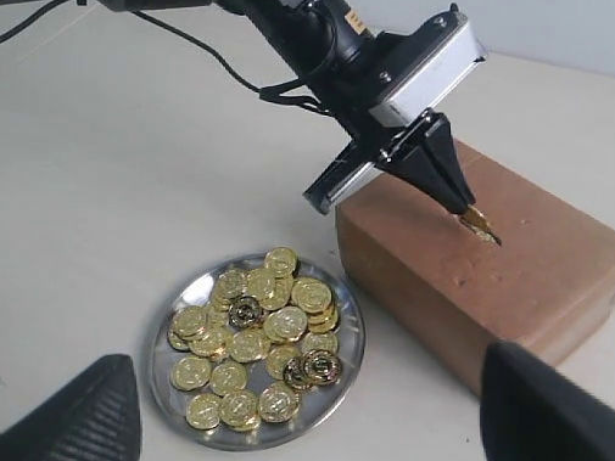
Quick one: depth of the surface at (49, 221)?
72.1 centimetres
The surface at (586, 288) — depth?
42.9 centimetres
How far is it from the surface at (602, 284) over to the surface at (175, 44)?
72.9 centimetres
